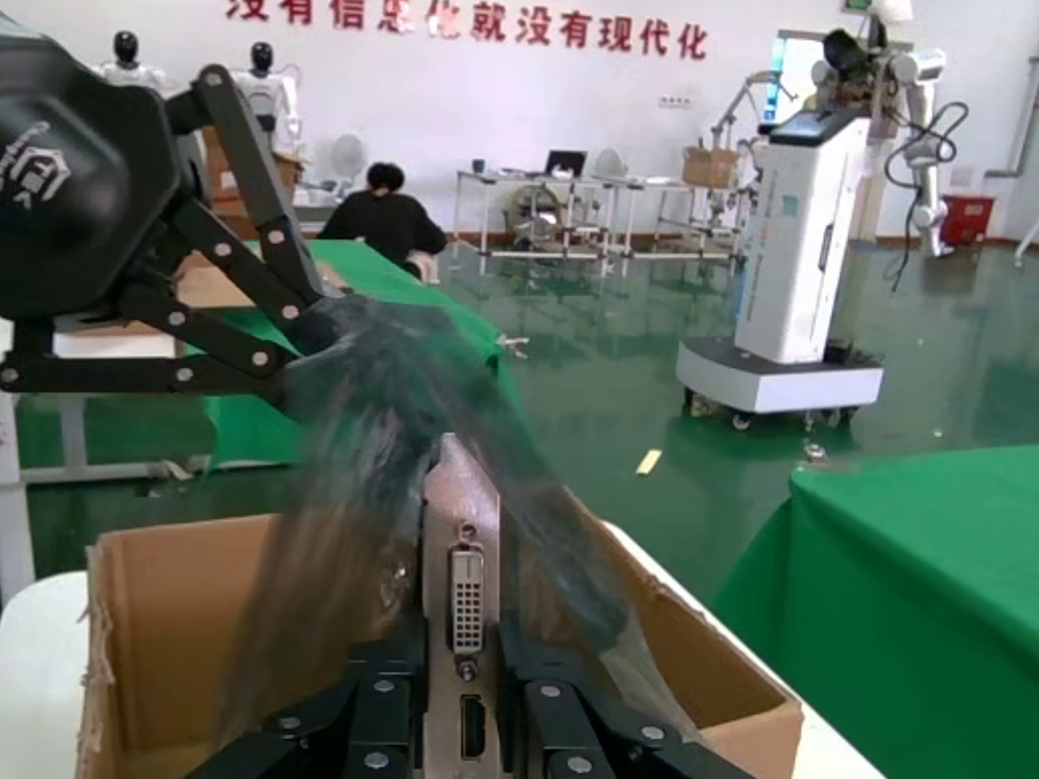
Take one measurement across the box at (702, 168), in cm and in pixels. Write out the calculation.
Actual size ≈ 36.4 cm
Edge pixels: (683, 168), (735, 168)
Apparent size = 735 − 683 = 52 px
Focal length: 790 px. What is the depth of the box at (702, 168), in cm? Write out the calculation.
Depth = focal length × actual size / apparent size = 790 × 36.4 / 52 = 553.0 cm
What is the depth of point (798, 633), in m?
0.99
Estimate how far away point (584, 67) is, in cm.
572.2
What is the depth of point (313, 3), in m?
5.30
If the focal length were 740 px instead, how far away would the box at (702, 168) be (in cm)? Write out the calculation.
Depth = focal length × actual size / apparent size = 740 × 36.4 / 52 = 518.0 cm
